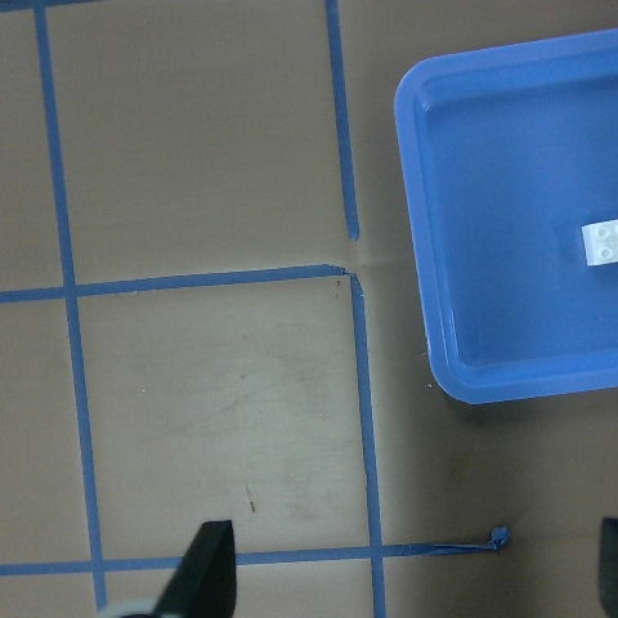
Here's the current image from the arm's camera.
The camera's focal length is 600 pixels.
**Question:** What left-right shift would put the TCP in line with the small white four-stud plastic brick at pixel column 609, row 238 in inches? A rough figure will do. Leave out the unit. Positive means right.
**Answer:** 7

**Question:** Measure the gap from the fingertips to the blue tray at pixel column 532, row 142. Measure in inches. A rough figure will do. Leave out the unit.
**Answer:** 15

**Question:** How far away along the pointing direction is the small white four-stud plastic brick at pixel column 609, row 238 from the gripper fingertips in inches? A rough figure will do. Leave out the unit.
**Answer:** 12

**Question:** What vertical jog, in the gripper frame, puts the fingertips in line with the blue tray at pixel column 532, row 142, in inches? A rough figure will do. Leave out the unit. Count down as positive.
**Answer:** -6

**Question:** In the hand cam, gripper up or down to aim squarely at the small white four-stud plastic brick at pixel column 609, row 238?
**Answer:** up

